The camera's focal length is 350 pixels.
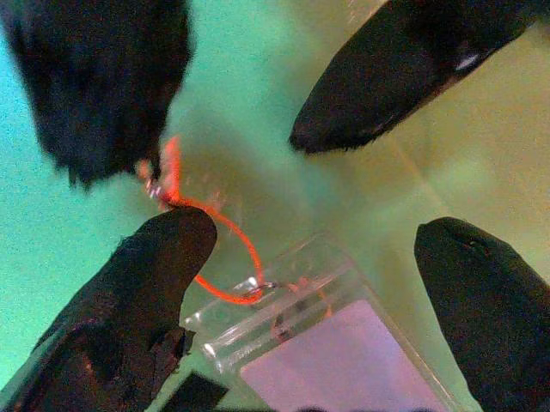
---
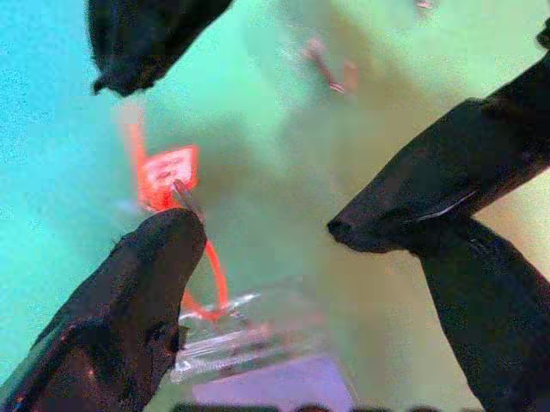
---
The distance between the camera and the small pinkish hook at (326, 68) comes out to 174 mm.
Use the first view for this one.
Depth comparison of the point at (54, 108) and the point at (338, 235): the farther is the point at (338, 235).
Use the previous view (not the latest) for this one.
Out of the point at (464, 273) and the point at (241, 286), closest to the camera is the point at (464, 273).
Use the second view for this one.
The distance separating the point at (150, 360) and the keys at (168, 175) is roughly 85 mm.
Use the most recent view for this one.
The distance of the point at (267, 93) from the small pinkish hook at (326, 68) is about 35 mm.
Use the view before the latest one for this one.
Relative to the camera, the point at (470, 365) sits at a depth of 75 mm.
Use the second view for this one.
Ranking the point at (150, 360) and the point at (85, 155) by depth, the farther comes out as the point at (85, 155).
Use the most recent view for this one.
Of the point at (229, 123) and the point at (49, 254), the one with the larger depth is the point at (229, 123).
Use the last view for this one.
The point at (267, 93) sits 163 mm from the camera.
